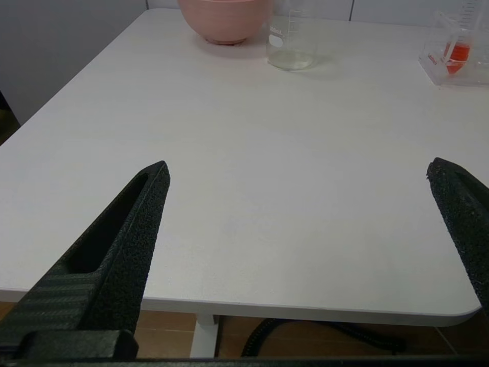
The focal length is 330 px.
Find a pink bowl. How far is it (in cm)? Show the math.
Location: (227, 21)
Edge pixels: (187, 22), (263, 22)
Size in the image = 263 - 187 = 76 px
True size ≈ 11.6 cm
Distance from the camera = focal length · true size / size in the image = 330 · 11.6 / 76 = 50.4 cm
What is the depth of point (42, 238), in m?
0.249
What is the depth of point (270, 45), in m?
0.480
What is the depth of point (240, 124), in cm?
36.8
